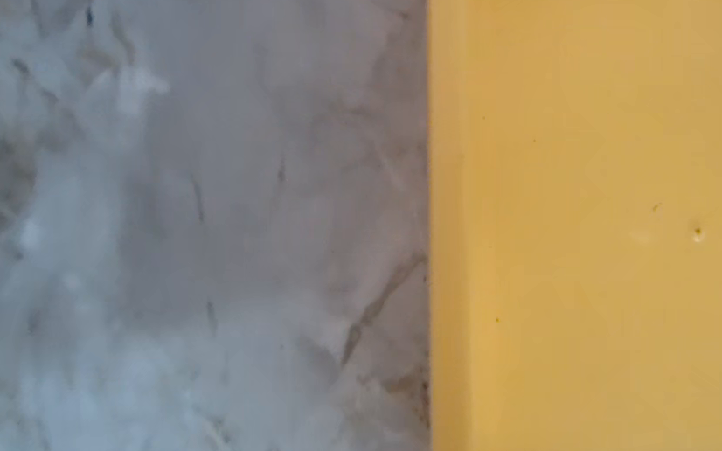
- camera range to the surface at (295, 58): 15.4 cm
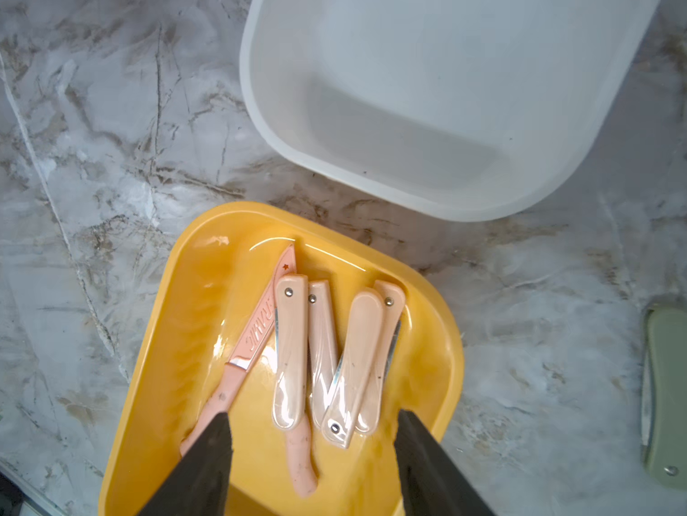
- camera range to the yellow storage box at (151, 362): 17.5 cm
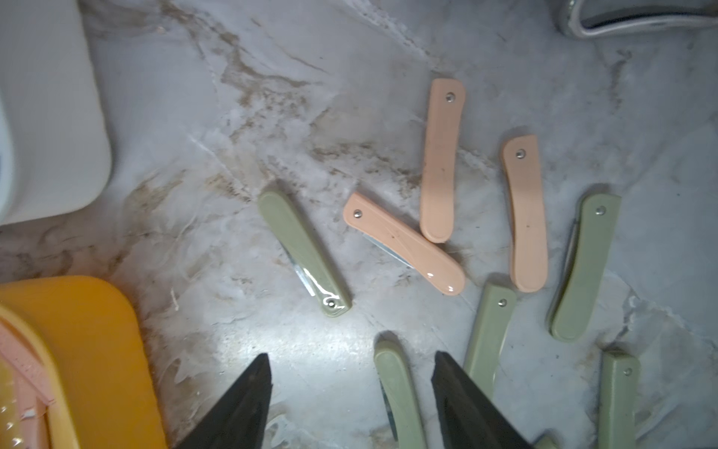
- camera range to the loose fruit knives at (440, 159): 16.5 cm
